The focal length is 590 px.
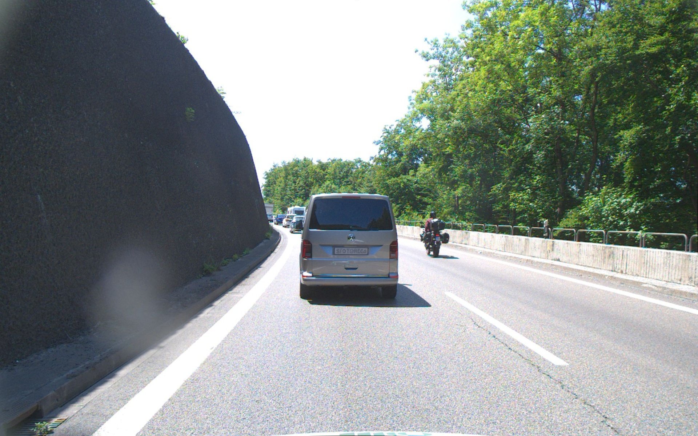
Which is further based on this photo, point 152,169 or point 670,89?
point 670,89

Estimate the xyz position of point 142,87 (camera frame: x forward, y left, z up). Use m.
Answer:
(12.29, 4.45, 2.53)

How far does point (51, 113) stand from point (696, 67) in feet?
57.5

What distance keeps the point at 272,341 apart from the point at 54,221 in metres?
2.88

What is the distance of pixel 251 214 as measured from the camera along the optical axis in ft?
90.3

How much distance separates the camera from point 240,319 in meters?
8.83

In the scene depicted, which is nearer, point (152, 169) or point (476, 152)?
point (152, 169)

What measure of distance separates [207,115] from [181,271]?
9.92 m

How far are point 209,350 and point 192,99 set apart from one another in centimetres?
1253

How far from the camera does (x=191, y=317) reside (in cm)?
894

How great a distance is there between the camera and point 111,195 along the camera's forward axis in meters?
8.84

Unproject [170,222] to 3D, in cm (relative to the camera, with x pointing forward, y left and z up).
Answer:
(1171, 368, -15)

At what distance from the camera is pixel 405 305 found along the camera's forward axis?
407 inches

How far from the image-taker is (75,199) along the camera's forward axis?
757cm

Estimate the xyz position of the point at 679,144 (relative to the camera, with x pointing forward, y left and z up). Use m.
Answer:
(18.75, -10.37, 2.12)

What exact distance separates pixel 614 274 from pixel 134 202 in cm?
1196

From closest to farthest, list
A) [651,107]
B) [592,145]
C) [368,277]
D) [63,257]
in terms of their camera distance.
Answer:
[63,257] < [368,277] < [651,107] < [592,145]

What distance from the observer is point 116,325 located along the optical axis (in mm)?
7389

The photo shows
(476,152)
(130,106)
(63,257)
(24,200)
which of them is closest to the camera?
(24,200)

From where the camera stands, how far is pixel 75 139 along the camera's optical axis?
8055mm

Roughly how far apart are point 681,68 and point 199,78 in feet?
51.0

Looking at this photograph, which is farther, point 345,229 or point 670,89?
point 670,89

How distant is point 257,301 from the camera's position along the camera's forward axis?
10727mm
